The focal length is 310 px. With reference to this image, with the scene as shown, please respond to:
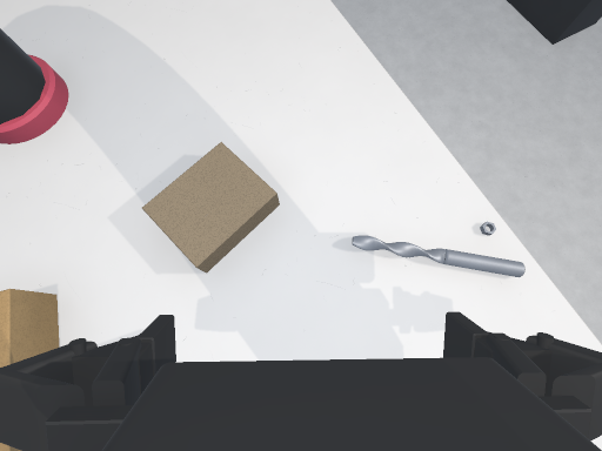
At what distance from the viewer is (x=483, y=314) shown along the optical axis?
23.8cm

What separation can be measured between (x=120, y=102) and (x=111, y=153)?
56 millimetres

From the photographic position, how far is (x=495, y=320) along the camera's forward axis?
236 mm

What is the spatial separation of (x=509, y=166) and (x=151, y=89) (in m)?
1.340

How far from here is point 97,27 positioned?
33.5 centimetres

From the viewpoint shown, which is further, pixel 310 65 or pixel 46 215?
pixel 310 65

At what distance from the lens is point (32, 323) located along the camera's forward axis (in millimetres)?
218

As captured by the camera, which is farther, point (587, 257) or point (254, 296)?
point (587, 257)

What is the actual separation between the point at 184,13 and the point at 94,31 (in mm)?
96

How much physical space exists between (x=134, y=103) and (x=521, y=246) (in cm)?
37.0

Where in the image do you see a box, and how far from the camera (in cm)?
(212, 207), 24.0 cm

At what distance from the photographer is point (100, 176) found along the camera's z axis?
0.280 meters

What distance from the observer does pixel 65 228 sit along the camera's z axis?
0.265 meters

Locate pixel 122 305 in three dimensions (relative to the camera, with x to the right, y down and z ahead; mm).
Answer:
(-140, 63, 245)

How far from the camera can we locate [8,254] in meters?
0.259

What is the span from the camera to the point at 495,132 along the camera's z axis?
4.188 feet

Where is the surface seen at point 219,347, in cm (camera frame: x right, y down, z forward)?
(-6.1, 9.1, 23.4)

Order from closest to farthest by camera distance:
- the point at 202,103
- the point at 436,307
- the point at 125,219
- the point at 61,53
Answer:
the point at 436,307 → the point at 125,219 → the point at 202,103 → the point at 61,53

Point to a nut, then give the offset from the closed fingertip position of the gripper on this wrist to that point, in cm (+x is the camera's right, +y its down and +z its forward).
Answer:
(485, 230), offset (14.4, -4.1, 12.6)
